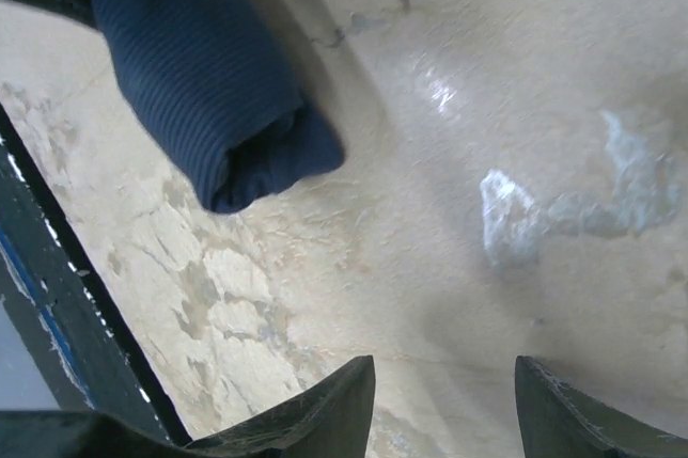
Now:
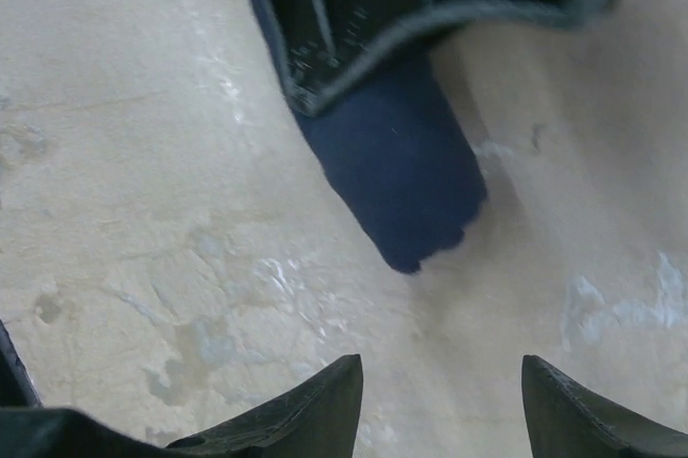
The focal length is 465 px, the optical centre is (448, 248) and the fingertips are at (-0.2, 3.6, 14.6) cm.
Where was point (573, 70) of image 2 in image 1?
out of view
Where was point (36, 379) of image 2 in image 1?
[126, 318]
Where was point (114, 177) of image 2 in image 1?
[112, 148]
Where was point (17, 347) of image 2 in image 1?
[111, 294]
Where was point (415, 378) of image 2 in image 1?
[349, 311]
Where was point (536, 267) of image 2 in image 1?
[442, 168]
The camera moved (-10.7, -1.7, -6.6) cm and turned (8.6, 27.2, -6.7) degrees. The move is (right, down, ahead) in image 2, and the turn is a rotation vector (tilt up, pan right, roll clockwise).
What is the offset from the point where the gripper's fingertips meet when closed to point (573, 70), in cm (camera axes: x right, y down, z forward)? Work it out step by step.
In image 1: out of view, so can't triangulate
Estimated depth ≈ 19.2 cm
Right of the camera = (x − centre x) × depth / focal length = (573 − 448) × 19.2 / 465 = 5.2 cm
Down from the camera = (y − centre y) × depth / focal length = (70 − 248) × 19.2 / 465 = -7.3 cm
Offset = (right, down, depth) − fingertips = (5.2, -7.3, 19.2) − (-0.2, 3.6, 14.6) = (5.4, -10.9, 4.6) cm
Between the fingers? no
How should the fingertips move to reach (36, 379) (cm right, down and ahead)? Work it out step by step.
In image 1: (126, 318)
Lens distortion: small
Corrected for the turn = (126, 318) rotated by (-8.6, -27.2, 6.7) degrees = (-480, 387)
Shift in x = -480 − 36 = -516 px
Pixels from centre = -480 − 448 = -928 px
Depth = (focal length × move right − pixels from centre × move ahead) / shift = (465 × (-10.7) − (-928) × (-6.6)) / (-516) = (-4975.5 − 6124.8) / (-516) = -11100.3 / (-516) = 21.5 cm
Right of the camera ≈ -19.3 cm
Down from the camera ≈ 6.2 cm
Offset = (right, down, depth) − fingertips = (-19.3, 6.2, 21.5) − (-0.2, 3.6, 14.6) = (-19.1, 2.6, 6.9) cm
Between the fingers? no
